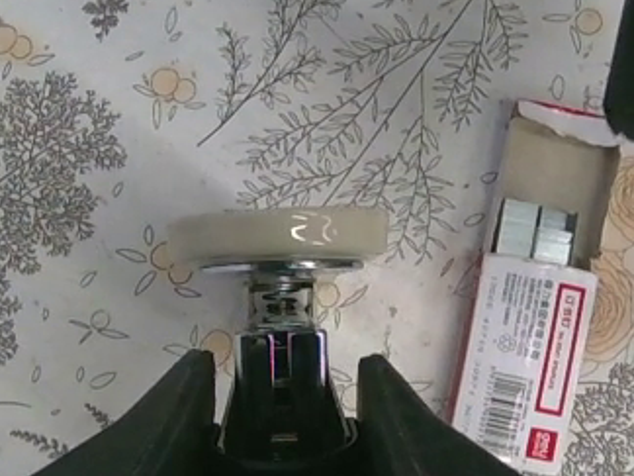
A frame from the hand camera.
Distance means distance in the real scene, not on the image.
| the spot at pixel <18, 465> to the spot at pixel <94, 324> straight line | 0.06 meters |
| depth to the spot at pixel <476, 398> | 0.25 meters |
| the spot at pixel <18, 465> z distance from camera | 0.26 meters |
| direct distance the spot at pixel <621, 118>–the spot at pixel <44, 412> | 0.21 meters |
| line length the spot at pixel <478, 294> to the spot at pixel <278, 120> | 0.09 meters |
